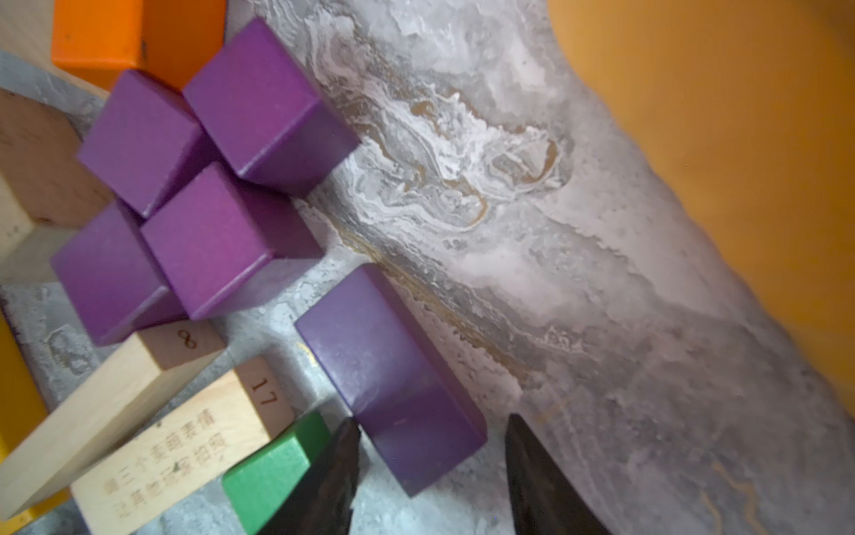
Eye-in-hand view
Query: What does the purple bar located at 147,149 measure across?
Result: 30 millimetres.
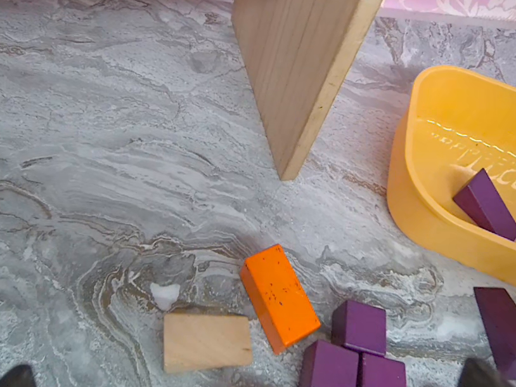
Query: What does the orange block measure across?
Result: 35 millimetres.
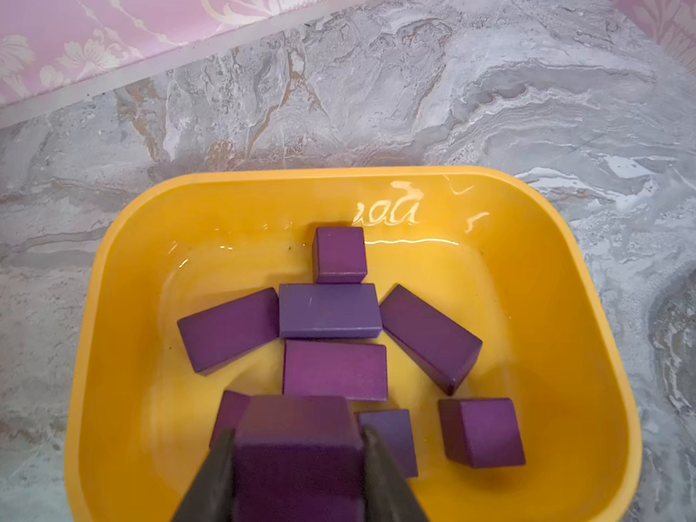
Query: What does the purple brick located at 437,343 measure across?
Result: 32 millimetres.
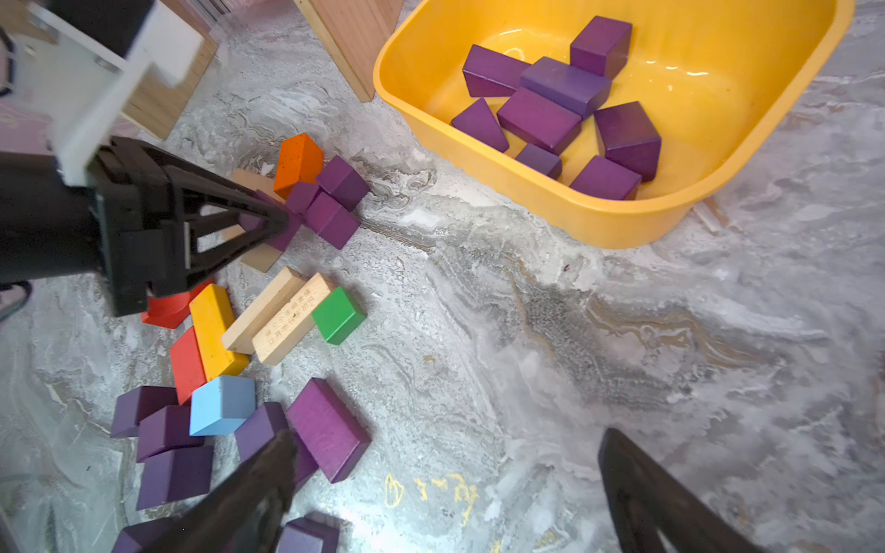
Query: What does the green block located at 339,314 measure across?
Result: 34 millimetres.
